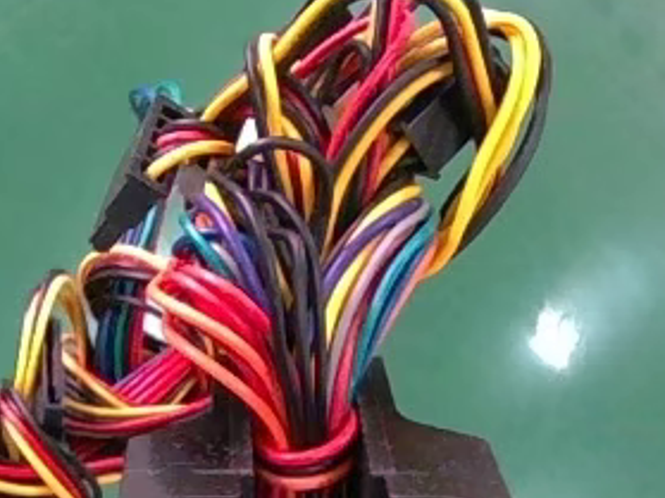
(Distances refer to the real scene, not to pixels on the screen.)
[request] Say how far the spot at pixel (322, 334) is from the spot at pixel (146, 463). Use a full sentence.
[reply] The segment joining the spot at pixel (322, 334) and the spot at pixel (146, 463) has a length of 2.9cm.
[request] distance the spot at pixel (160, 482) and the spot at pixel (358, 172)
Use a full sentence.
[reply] The vector from the spot at pixel (160, 482) to the spot at pixel (358, 172) has a length of 5.5cm.
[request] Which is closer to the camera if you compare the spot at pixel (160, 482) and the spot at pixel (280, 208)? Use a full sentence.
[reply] Comparing the spot at pixel (160, 482) and the spot at pixel (280, 208), the smaller distance from the camera belongs to the spot at pixel (160, 482).
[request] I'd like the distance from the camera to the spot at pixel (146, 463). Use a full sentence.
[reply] The spot at pixel (146, 463) sits 12.6cm from the camera.
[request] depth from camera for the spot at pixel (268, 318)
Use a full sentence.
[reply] From the lens, the spot at pixel (268, 318) is about 14.0cm away.
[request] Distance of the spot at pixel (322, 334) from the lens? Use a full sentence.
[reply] The distance from the camera to the spot at pixel (322, 334) is 13.9cm.
